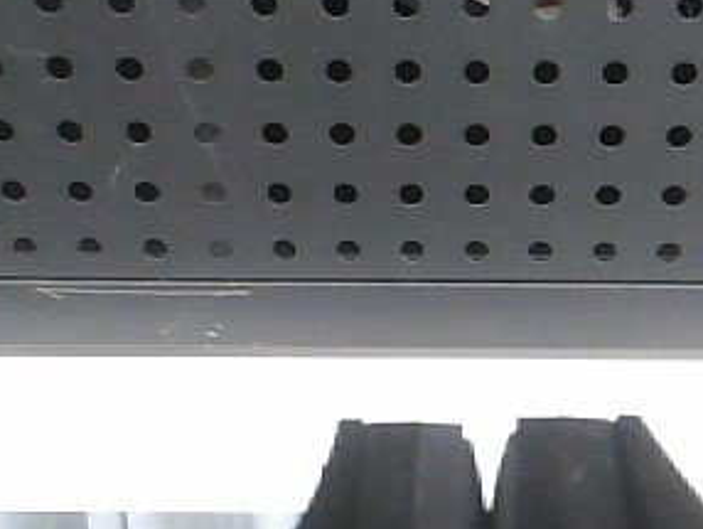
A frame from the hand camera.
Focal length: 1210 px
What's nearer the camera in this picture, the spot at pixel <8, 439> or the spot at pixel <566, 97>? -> The spot at pixel <566, 97>
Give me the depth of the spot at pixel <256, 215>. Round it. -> 30 cm
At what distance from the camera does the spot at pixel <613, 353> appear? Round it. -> 31 cm
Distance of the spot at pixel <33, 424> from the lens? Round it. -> 32 cm
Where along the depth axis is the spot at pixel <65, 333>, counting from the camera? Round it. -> 33 cm
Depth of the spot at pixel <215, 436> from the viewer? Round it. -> 31 cm
